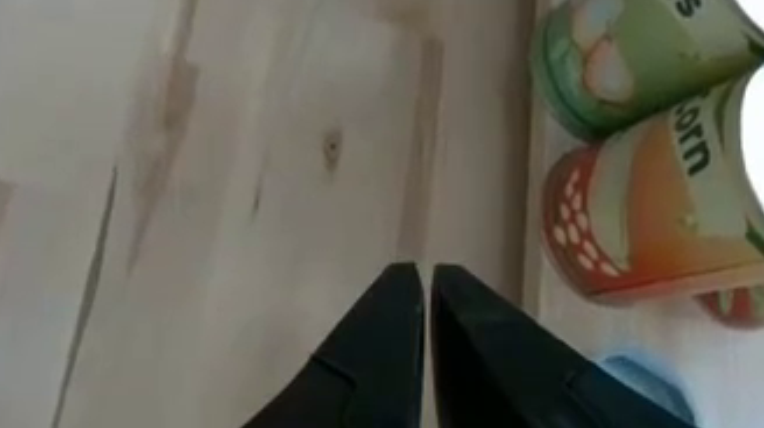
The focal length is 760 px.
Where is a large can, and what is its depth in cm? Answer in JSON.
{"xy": [741, 194], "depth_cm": 21.8}
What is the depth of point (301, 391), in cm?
6.9
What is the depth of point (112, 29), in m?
0.30
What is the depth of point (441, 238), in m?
0.33
